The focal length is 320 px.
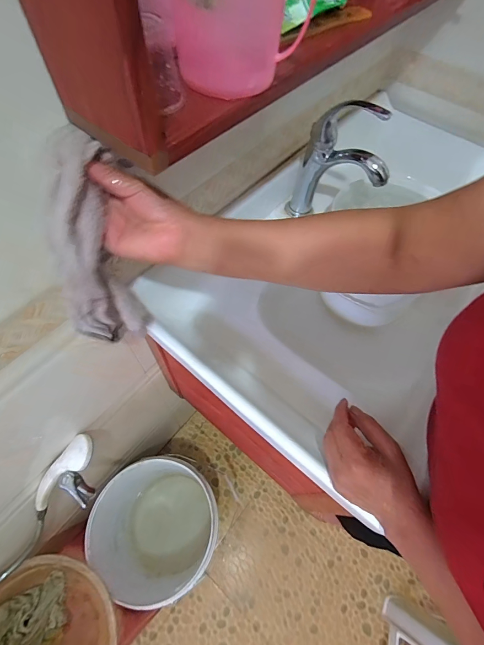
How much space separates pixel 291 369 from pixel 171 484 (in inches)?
33.91

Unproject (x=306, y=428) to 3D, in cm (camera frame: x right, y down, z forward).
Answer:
(8.7, 14.2, 42.2)

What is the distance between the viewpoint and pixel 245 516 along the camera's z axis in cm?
107.6

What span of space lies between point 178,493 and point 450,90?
1368mm

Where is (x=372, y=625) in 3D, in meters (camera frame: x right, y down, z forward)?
(0.390, 0.907, 0.945)

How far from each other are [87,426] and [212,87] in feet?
2.016

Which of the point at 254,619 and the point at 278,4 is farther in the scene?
the point at 254,619

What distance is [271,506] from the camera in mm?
1082

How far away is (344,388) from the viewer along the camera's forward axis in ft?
1.561

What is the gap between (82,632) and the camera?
0.736 metres

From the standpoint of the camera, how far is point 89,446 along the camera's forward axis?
58.1 centimetres

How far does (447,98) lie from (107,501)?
1.355 metres

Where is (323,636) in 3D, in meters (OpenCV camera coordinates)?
(0.240, 0.921, 0.925)

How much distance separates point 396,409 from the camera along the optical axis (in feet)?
1.479

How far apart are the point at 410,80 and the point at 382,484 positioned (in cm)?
91.6

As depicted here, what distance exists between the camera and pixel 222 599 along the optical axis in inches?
37.73

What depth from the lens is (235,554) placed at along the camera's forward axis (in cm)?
102.1

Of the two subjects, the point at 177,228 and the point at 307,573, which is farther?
the point at 307,573

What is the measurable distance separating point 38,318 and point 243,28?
353 millimetres

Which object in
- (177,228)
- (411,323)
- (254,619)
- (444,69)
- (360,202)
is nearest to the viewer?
(177,228)

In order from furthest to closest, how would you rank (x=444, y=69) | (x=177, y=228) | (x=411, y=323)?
(x=444, y=69) → (x=411, y=323) → (x=177, y=228)

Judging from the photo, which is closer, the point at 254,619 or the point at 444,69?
the point at 444,69

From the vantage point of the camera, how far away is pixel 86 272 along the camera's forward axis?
0.292 m
